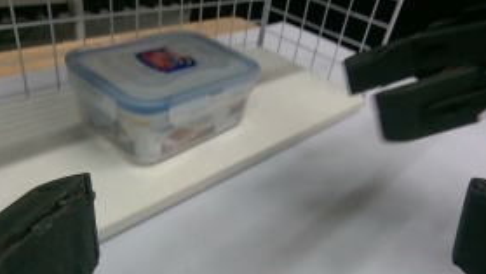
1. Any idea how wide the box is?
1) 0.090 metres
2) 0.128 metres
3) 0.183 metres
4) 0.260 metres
2
